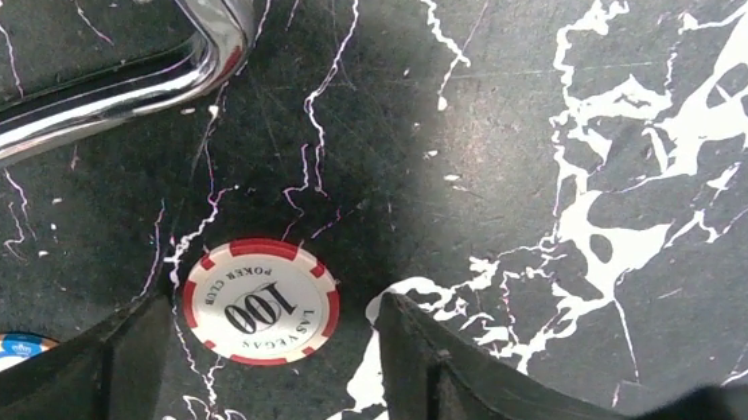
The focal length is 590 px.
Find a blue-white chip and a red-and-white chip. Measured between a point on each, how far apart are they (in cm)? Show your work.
Blue-white chip: at (0, 350), depth ≈ 15.9 cm
Red-and-white chip: at (258, 296), depth ≈ 14.8 cm
Gap across the image ≈ 7.4 cm
Depth gap = 15.9 - 14.8 = 1.1 cm
Distance = sqrt(gap across the image^2 + depth gap^2) = sqrt(7.4^2 + 1.1^2) = 7.5 cm
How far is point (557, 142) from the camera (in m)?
0.125
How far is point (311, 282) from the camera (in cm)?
14.4
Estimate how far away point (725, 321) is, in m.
0.152
